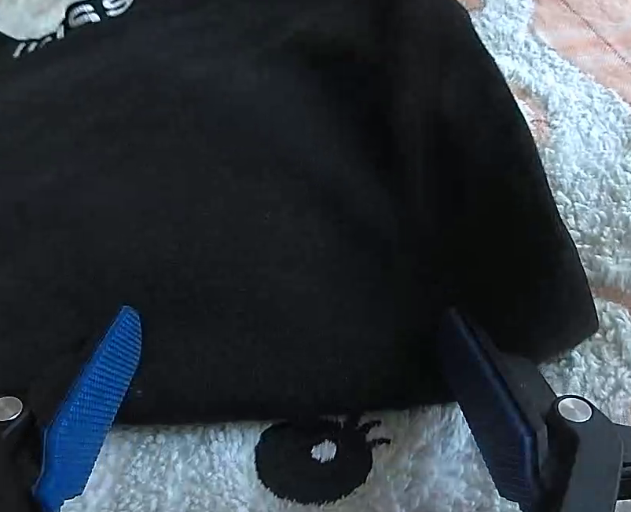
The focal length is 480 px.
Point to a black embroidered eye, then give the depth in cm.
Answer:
[321,454], 11.6 cm

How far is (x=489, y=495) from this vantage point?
10.1cm

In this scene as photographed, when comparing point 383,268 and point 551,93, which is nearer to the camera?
point 383,268

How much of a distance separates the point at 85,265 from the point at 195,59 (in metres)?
0.091

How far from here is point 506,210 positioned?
0.383 feet

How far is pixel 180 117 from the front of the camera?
153 mm

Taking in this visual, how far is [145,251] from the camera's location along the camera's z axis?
0.132m

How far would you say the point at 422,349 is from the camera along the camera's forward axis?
0.379ft

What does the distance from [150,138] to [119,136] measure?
1.5 cm

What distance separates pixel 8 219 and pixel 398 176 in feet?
0.448

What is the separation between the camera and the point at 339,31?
0.160 metres

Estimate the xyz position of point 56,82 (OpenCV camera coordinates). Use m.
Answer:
(-0.119, -0.077, 0.189)

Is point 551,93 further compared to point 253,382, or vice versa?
point 551,93

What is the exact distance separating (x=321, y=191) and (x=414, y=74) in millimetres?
46

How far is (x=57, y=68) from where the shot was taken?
205 millimetres

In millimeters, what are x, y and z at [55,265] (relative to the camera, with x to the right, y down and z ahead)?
(-81, 5, 137)

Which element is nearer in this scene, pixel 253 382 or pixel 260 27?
pixel 253 382

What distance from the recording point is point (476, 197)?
121 millimetres
